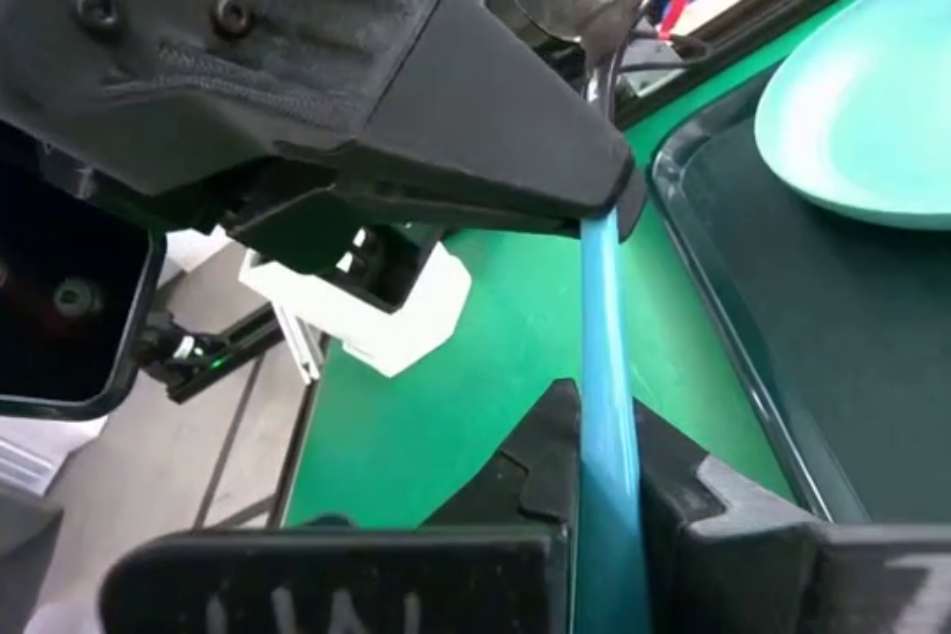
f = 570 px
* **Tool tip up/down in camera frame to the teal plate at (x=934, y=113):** Up
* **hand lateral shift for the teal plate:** 21.8 cm to the right
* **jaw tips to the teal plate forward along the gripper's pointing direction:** 25.7 cm
